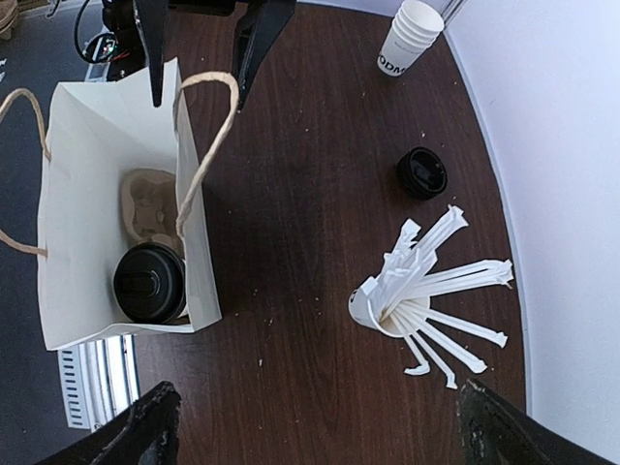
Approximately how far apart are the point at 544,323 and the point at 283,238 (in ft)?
1.791

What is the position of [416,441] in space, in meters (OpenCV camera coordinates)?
(0.171, 0.356, 0.458)

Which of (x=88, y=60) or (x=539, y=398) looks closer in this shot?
(x=88, y=60)

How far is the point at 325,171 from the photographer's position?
0.535 m

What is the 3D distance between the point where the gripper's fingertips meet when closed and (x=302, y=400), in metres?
0.396

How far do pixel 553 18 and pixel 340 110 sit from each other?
0.490 m

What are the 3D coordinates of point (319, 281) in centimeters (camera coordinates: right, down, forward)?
(0.7, 7.6, 48.8)

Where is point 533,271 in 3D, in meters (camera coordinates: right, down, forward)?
(0.452, 0.086, 0.573)

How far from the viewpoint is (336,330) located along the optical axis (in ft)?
1.560

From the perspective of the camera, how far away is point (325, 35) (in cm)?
62.1

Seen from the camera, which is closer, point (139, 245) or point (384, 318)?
point (139, 245)

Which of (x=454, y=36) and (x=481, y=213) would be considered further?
(x=454, y=36)

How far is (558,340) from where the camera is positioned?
1.635 ft

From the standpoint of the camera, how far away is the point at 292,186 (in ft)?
1.688

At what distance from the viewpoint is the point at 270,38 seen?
17.7 cm

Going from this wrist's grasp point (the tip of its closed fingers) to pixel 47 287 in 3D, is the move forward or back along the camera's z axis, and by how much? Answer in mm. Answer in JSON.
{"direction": "forward", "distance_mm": 85}

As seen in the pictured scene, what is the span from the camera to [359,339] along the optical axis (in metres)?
0.480

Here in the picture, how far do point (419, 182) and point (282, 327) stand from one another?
314 mm

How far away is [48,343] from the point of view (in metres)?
0.162

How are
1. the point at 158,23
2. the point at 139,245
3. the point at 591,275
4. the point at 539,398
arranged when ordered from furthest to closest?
the point at 539,398
the point at 591,275
the point at 139,245
the point at 158,23

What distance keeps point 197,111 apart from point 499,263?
50.3 centimetres

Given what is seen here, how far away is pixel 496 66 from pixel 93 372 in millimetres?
975

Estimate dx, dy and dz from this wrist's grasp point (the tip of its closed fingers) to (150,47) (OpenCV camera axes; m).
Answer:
(-0.095, -0.158, 0.058)

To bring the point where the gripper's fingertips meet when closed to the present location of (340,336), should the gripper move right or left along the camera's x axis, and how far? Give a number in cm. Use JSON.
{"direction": "right", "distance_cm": 3.7}

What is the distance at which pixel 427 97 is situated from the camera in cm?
64.3

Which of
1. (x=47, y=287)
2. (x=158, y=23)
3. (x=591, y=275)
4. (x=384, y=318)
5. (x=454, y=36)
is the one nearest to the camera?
(x=158, y=23)

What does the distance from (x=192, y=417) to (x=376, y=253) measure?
0.378 meters
